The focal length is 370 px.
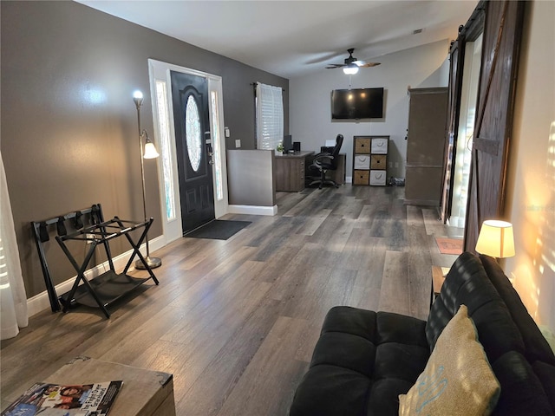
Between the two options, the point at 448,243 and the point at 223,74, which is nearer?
the point at 448,243

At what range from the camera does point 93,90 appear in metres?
3.27

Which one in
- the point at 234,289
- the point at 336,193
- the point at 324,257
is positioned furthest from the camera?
the point at 336,193

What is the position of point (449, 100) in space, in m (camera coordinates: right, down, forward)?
(2.52, -1.57, 5.46)

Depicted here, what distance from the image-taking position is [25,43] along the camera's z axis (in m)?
2.64

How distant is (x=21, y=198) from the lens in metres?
2.69

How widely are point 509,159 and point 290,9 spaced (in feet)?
9.28

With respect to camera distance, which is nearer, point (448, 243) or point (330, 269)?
point (330, 269)

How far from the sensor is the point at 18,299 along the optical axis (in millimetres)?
2605

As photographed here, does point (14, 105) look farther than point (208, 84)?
No

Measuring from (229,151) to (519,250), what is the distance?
14.5 feet

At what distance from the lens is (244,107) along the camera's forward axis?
643cm

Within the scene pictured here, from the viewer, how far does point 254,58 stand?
6.05 m

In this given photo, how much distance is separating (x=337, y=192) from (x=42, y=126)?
5592 mm

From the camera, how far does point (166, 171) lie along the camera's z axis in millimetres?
4395

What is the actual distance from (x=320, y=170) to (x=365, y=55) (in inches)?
99.0

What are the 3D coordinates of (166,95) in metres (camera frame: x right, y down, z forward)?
(-1.28, -1.30, 4.30)

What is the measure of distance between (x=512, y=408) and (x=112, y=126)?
3583 millimetres

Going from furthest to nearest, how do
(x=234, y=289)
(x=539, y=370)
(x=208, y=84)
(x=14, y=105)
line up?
(x=208, y=84) > (x=234, y=289) > (x=14, y=105) > (x=539, y=370)

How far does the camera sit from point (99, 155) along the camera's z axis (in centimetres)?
337

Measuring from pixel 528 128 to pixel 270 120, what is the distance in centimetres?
591

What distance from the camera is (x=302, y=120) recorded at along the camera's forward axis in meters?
8.91

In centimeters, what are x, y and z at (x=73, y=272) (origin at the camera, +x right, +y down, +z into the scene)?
(-175, 55, 319)
